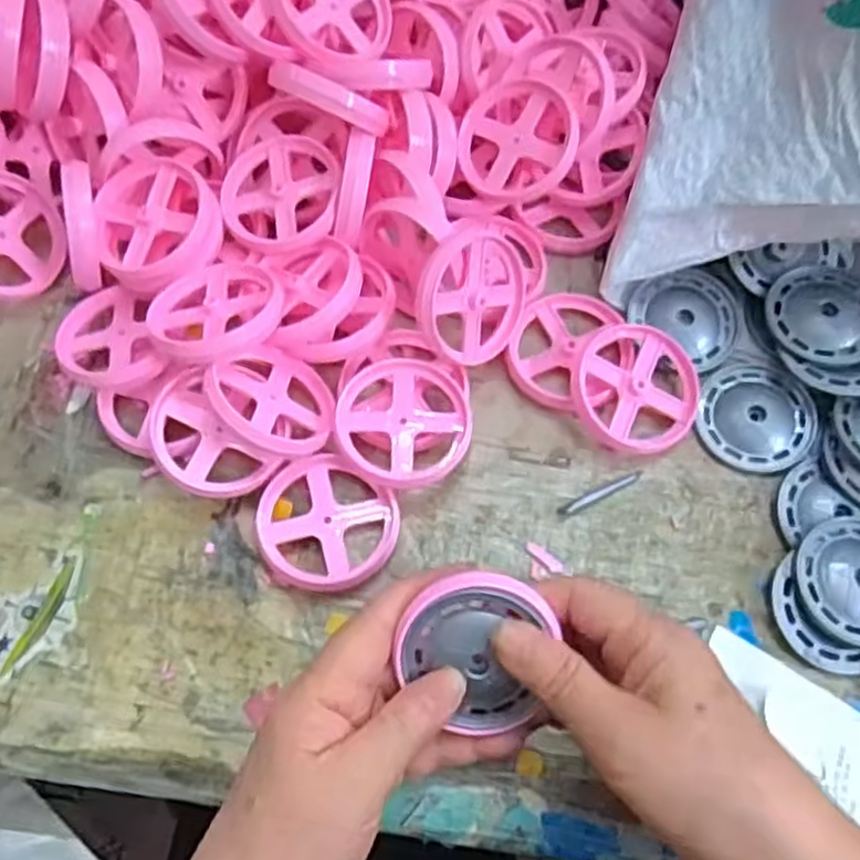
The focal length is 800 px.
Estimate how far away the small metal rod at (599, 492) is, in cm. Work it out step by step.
Edge pixels: (558, 515), (641, 471)
Actual span ≈ 4.5 cm
Span in pixels = √((641 - 558)² + (515 - 471)²) = 94 px
Depth = focal length · actual span / span in pixels = 800 · 4.5 / 94 = 38.3 cm
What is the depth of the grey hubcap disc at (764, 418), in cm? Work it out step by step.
Edge pixels: (696, 418), (818, 418)
Actual span ≈ 6.1 cm
Span in pixels = 818 - 696 = 122 px
Depth = focal length · actual span / span in pixels = 800 · 6.1 / 122 = 40.0 cm
